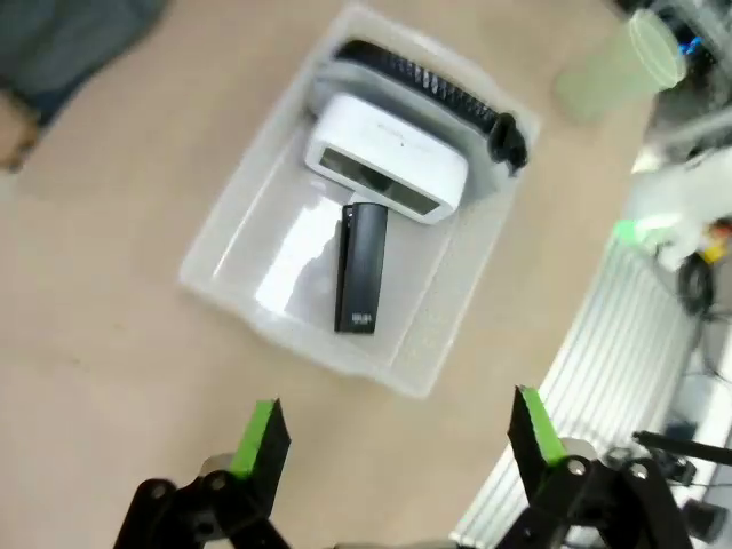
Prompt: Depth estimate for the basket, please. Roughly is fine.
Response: 15 inches

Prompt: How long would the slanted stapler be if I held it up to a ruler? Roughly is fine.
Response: 4 inches

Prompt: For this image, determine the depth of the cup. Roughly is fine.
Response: 13 inches

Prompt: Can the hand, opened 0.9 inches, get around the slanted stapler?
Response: No

